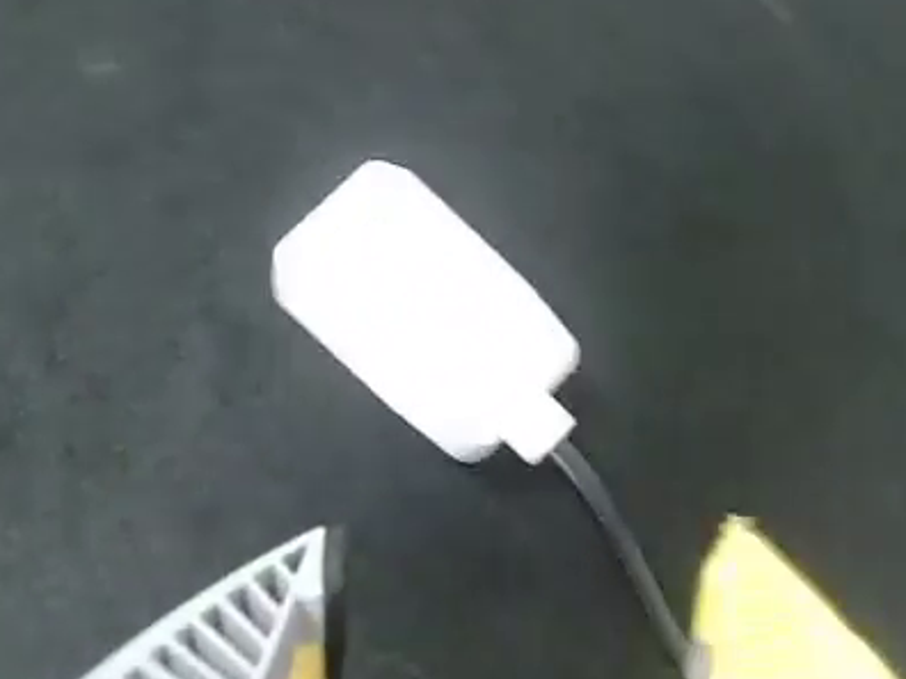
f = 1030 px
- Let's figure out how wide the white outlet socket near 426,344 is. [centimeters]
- 3.4 cm
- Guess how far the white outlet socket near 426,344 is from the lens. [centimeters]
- 18.4 cm
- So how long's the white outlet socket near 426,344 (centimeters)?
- 6.1 cm
